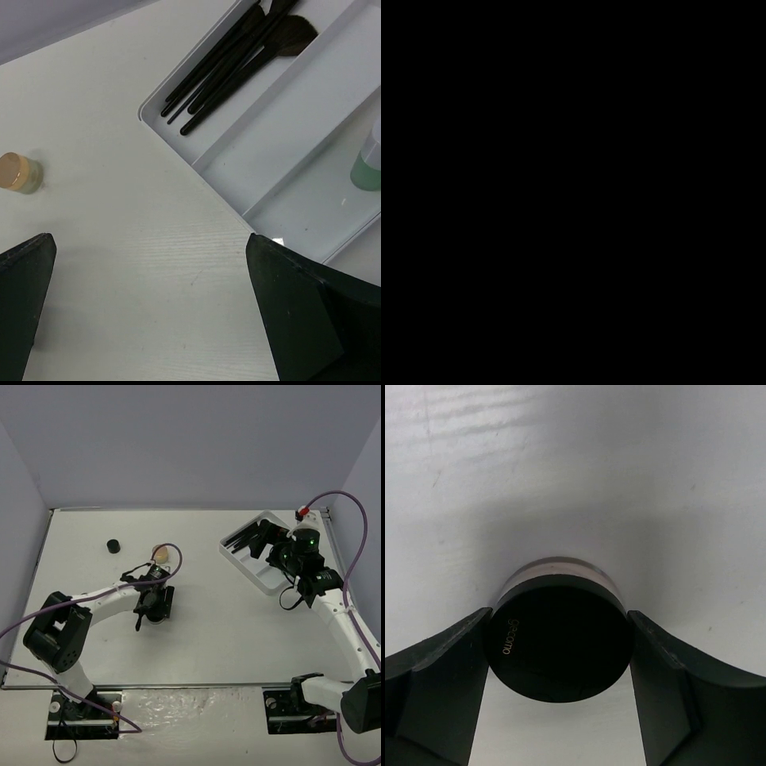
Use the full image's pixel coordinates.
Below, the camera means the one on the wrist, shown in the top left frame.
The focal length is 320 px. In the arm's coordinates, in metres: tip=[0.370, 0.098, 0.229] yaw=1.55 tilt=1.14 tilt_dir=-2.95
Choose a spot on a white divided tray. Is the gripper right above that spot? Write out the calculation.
White divided tray: pixel (216, 176)
Spot straight below the gripper: (240, 259)
Gap right in the picture ≈ -0.019 m
Gap up in the picture ≈ 0.096 m
Picture right, in the arm's axes = (cos(yaw), sin(yaw)) = (cos(1.55), sin(1.55)) = (0.021, 1.000)
Picture up, in the arm's axes = (-sin(yaw), cos(yaw)) = (-1.000, 0.021)
Move = gap right * picture right + gap up * picture up = -0.019 * (0.021, 1.000) + 0.096 * (-1.000, 0.021) = (-0.096, -0.017) m
Target = tip + move = (0.370, 0.098) + (-0.096, -0.017) = (0.274, 0.081) m
Distance to move = sqrt((-0.096)^2 + (-0.017)^2) = 0.097 m
Lined up (within 0.02 m)? 0.097 >= 0.02, so no
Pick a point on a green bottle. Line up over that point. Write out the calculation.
Green bottle: pixel (379, 158)
Spot straight below the gripper: (240, 259)
Gap right in the picture ≈ 0.121 m
Gap up in the picture ≈ 0.065 m
Picture right, in the arm's axes = (cos(yaw), sin(yaw)) = (cos(1.55), sin(1.55)) = (0.021, 1.000)
Picture up, in the arm's axes = (-sin(yaw), cos(yaw)) = (-1.000, 0.021)
Move = gap right * picture right + gap up * picture up = 0.121 * (0.021, 1.000) + 0.065 * (-1.000, 0.021) = (-0.062, 0.122) m
Target = tip + move = (0.370, 0.098) + (-0.062, 0.122) = (0.308, 0.220) m
Distance to move = sqrt((-0.062)^2 + 0.122^2) = 0.137 m
Lined up to begin with (within 0.02 m)? 0.137 >= 0.02, so no
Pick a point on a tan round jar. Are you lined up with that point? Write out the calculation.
Tan round jar: pixel (14, 171)
Spot straight below the gripper: (240, 259)
Gap right in the picture ≈ -0.302 m
Gap up in the picture ≈ 0.129 m
Picture right, in the arm's axes = (cos(yaw), sin(yaw)) = (cos(1.55), sin(1.55)) = (0.021, 1.000)
Picture up, in the arm's axes = (-sin(yaw), cos(yaw)) = (-1.000, 0.021)
Move = gap right * picture right + gap up * picture up = -0.302 * (0.021, 1.000) + 0.129 * (-1.000, 0.021) = (-0.135, -0.299) m
Target = tip + move = (0.370, 0.098) + (-0.135, -0.299) = (0.235, -0.201) m
Distance to move = sqrt((-0.135)^2 + (-0.299)^2) = 0.328 m
Lined up (within 0.02 m)? 0.328 >= 0.02, so no
